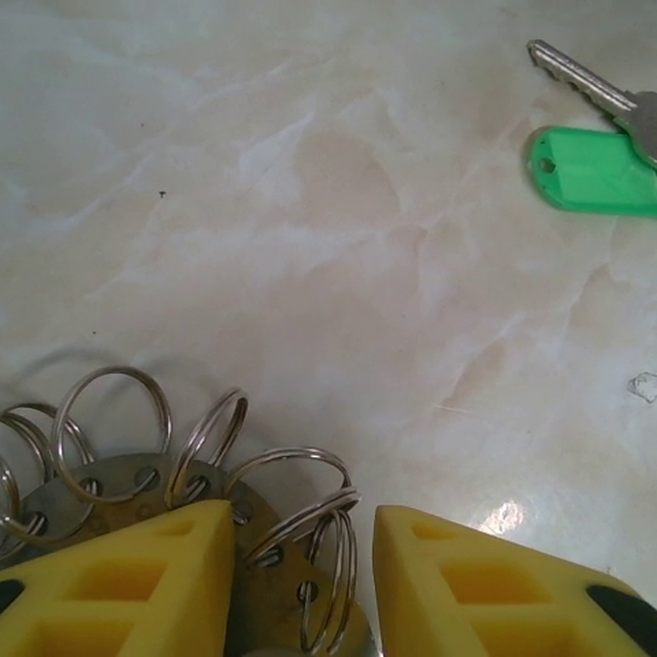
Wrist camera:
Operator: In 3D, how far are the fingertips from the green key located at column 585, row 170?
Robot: around 107 millimetres
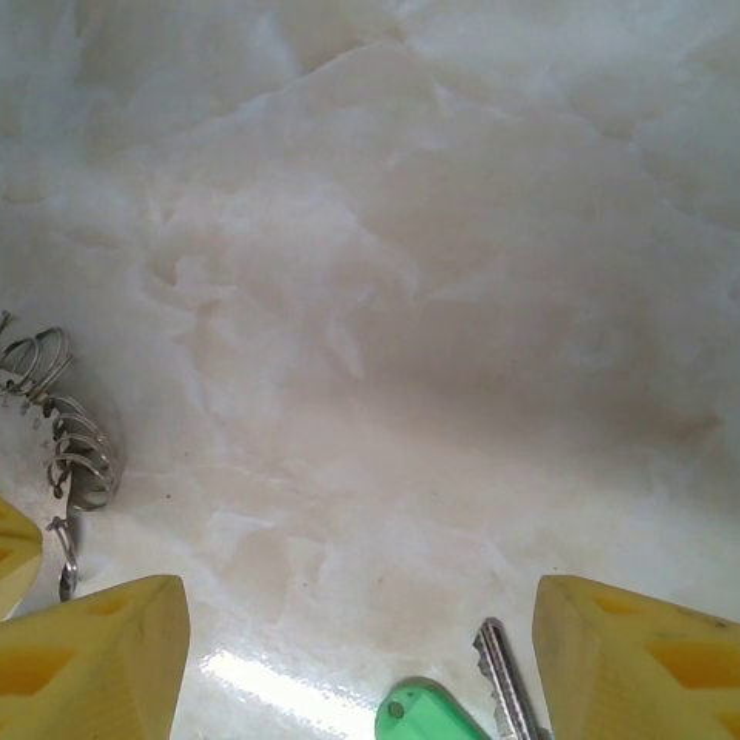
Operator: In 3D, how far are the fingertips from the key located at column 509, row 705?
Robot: around 78 millimetres
